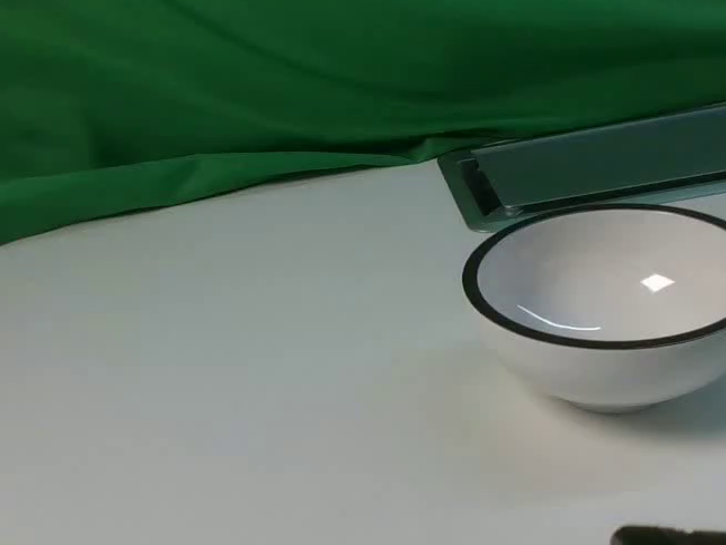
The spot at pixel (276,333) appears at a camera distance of 490 mm.
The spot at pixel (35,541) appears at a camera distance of 377 mm.
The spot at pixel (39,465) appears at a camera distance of 419 mm.
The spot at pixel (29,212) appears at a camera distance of 628 mm.
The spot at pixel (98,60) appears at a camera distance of 625 mm.
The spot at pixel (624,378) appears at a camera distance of 355 mm.
